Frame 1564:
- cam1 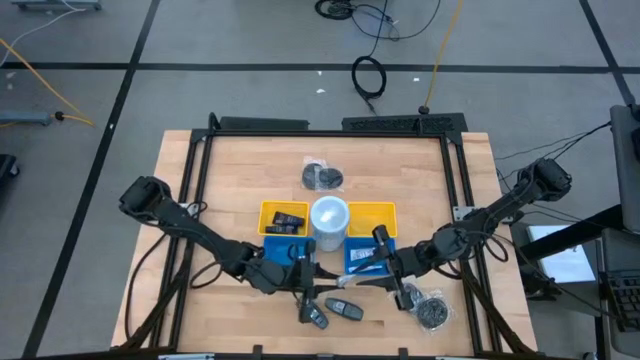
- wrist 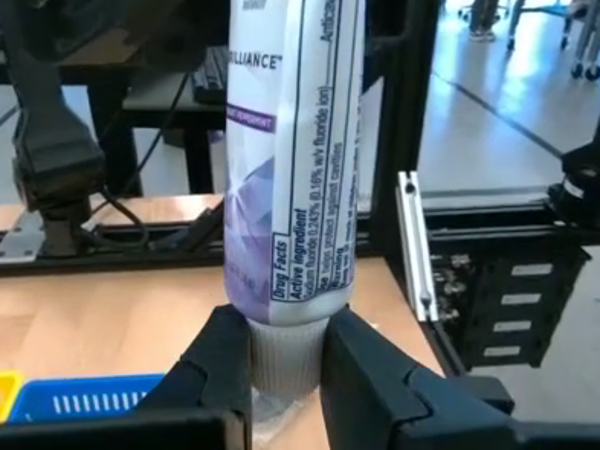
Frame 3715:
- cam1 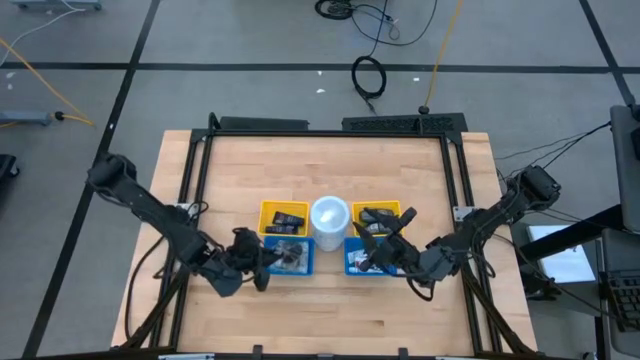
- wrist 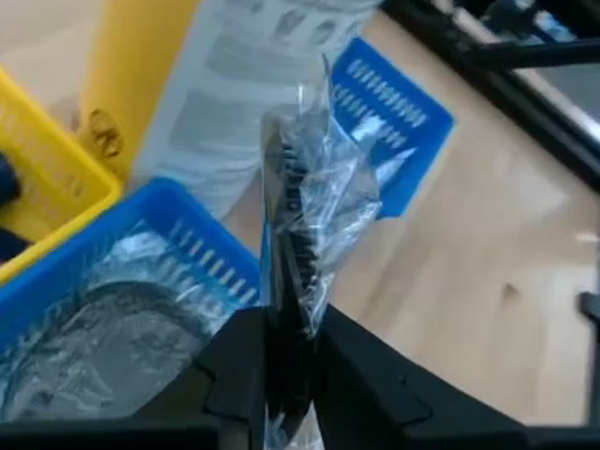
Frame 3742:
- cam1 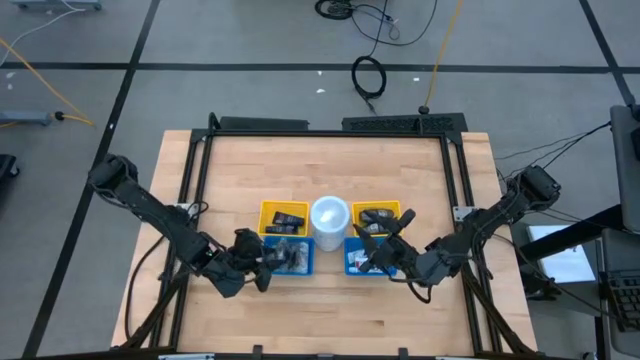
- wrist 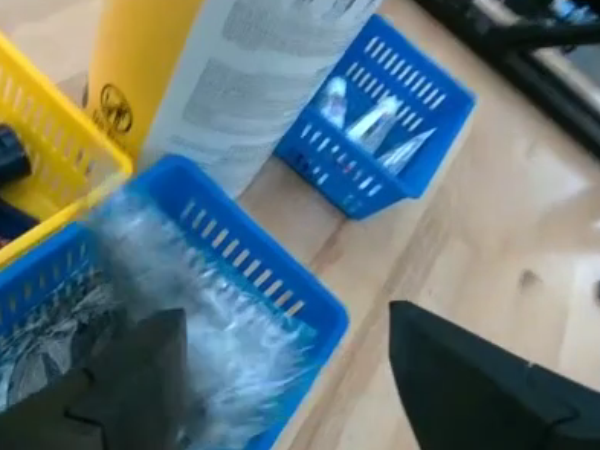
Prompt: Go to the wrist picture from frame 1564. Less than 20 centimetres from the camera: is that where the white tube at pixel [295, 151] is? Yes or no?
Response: Yes.

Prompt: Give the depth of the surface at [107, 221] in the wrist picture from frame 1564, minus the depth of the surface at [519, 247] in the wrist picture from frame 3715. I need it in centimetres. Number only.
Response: 12.8

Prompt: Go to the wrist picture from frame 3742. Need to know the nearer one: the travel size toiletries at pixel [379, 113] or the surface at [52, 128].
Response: surface at [52, 128]

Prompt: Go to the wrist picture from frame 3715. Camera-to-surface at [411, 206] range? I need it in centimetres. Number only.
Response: 42.1

